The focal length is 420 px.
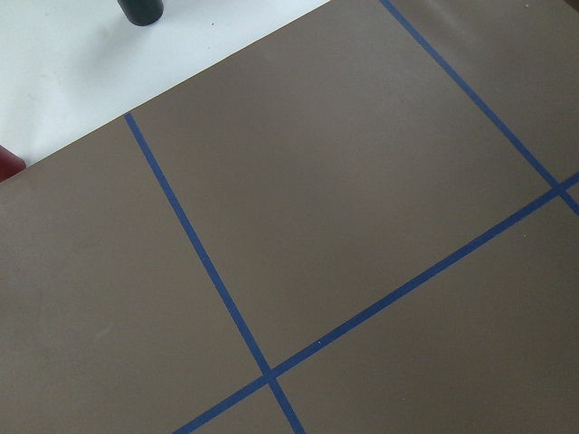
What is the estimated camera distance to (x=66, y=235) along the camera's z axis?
53.4cm

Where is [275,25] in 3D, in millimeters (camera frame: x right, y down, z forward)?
(-25, -330, 716)

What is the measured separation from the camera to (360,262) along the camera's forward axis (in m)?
0.49

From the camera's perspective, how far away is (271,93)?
573 mm

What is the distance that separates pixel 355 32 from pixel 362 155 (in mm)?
191

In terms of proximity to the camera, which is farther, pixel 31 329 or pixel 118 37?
pixel 118 37

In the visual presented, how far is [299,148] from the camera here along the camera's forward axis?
54.4cm

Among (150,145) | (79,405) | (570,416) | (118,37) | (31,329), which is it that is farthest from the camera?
(118,37)

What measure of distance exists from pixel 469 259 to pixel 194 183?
0.34m

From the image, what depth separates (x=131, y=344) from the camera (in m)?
0.48

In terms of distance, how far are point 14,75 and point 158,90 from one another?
0.900ft

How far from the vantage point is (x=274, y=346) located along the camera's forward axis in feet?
1.54

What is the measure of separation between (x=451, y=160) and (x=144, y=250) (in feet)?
1.30

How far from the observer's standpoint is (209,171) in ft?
1.79

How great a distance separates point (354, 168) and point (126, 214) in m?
0.29

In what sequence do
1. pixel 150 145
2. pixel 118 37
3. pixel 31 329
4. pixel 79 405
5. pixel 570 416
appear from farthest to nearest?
pixel 118 37 > pixel 150 145 > pixel 31 329 > pixel 79 405 > pixel 570 416

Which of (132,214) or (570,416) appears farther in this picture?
(132,214)

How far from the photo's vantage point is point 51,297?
510 mm

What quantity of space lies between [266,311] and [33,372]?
0.28 m

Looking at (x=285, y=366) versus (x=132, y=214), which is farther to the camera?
(x=132, y=214)

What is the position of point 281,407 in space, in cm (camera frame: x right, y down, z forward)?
(-0.9, 20.1, 45.1)

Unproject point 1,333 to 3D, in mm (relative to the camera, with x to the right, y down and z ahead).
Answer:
(-346, 136, 502)

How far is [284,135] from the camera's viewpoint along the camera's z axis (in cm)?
55.2
